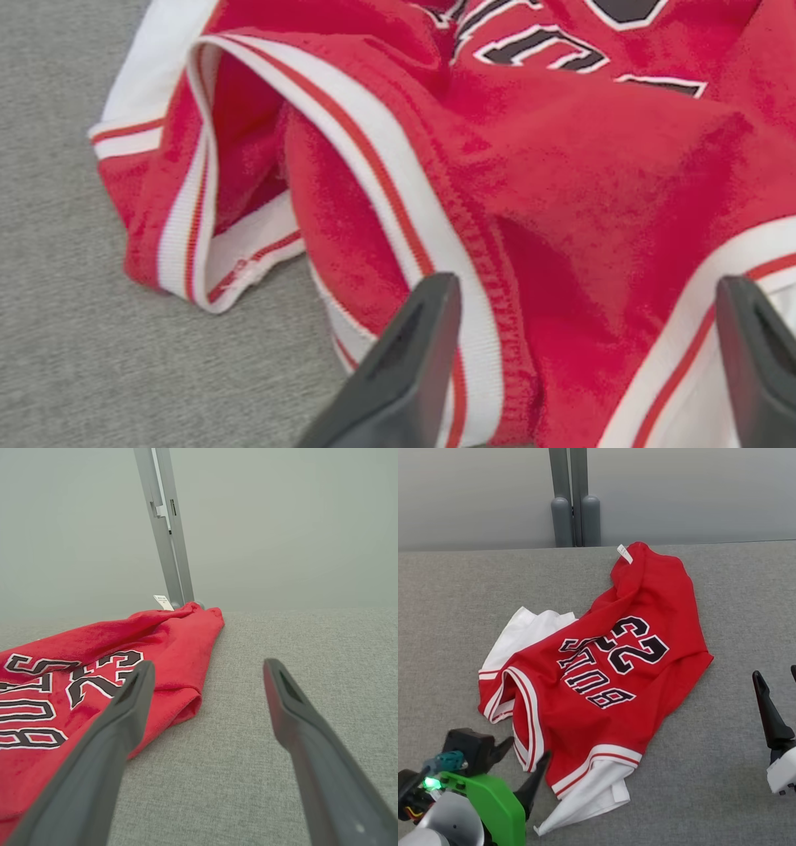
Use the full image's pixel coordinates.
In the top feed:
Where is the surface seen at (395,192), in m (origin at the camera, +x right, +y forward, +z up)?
(0.000, 0.165, 0.008)

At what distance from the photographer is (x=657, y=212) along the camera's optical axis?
160 mm

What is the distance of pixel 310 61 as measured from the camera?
0.594ft

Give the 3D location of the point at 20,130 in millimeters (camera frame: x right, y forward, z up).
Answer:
(-124, 255, 31)

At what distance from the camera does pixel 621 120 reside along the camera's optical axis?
16.1cm

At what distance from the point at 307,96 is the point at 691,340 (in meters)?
0.121

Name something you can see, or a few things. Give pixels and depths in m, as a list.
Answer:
- garment [545, 108]: 0.170 m

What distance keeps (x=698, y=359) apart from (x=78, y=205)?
197mm

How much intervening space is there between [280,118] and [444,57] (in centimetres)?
5.2

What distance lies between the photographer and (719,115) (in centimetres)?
15.7

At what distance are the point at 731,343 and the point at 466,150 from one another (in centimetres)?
8.9

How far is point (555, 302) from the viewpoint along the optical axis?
171 mm

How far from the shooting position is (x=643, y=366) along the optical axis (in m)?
0.172

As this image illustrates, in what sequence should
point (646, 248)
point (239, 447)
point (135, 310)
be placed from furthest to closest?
point (135, 310), point (239, 447), point (646, 248)

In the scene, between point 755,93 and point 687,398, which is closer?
point 687,398

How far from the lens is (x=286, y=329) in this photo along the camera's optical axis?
204 mm

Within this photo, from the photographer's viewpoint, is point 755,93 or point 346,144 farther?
point 755,93

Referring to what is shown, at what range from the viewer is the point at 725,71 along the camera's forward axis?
0.704 feet
